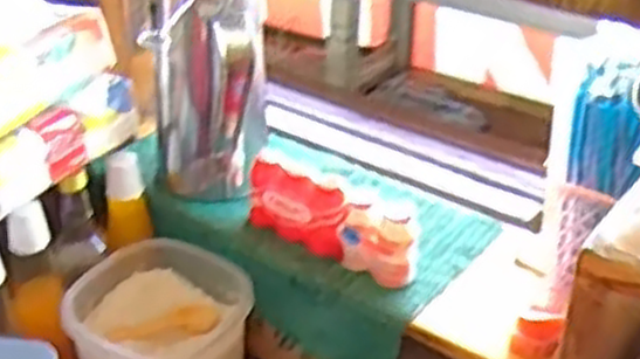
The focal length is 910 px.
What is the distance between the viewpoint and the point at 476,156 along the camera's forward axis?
7.642 feet

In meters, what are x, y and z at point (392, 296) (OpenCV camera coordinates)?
(0.066, 0.109, 0.858)

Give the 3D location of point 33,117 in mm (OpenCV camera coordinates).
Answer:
(-272, -59, 842)

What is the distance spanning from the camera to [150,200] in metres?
0.983

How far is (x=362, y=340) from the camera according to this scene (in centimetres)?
87.0

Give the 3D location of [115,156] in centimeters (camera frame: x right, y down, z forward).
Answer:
(-22.3, -2.5, 97.0)

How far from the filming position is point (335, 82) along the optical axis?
292.1 centimetres

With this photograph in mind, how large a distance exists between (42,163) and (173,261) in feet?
0.645

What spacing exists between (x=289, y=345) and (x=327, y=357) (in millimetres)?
58

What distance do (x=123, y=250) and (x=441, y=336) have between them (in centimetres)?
35.3

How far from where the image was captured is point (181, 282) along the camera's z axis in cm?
97.3

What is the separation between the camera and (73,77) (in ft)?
2.858

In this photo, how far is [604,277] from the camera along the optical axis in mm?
446

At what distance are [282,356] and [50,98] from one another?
0.373 m

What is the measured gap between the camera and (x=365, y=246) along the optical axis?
0.848 m

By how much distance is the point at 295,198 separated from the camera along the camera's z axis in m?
0.891
